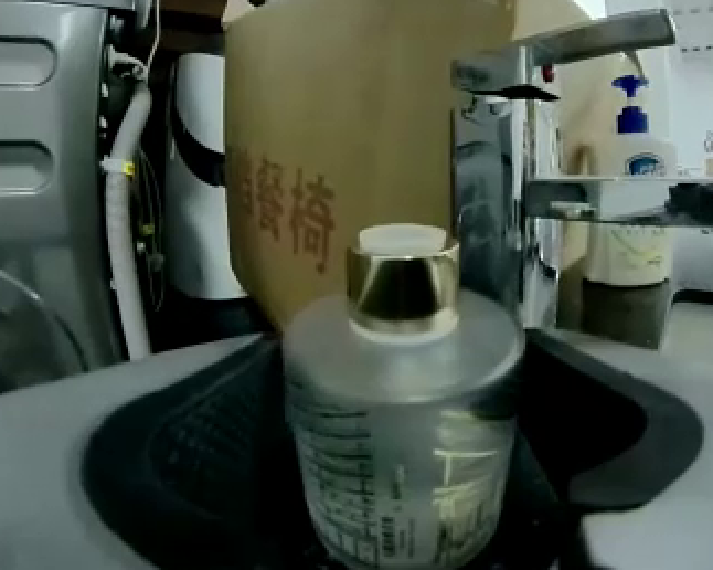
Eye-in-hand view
Q1. What depth does the camera see the spot at pixel 98,235 at?
A1. 284mm

Q2. camera to the spot at pixel 272,210 longer than camera to the spot at pixel 546,259?
A2. Yep

Q3. Tell me how far into the scene the spot at pixel 652,82 sits, measured from the camera.
A3. 849mm

